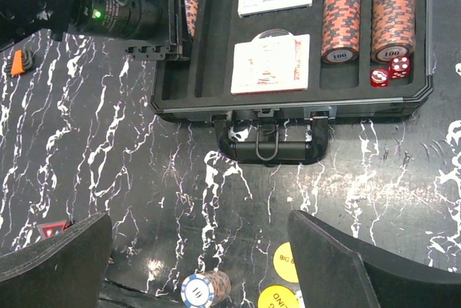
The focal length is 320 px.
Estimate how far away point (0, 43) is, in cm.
23.2
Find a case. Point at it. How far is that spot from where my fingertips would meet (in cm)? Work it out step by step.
Where the fingertips would meet: at (200, 217), depth ≈ 14.9 cm
Case: at (192, 98), depth ≈ 41.5 cm
Forward = object depth - fingertip depth = 41.5 - 14.9 = 26.6 cm
Right of the fingertips ≈ -1.5 cm
Down from the fingertips ≈ -12.3 cm
Total distance = √(forward² + right² + down²) = √(26.6² + (-1.5)² + (-12.3)²) = 29.3 cm
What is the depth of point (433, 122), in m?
0.351
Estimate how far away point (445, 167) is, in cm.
34.0
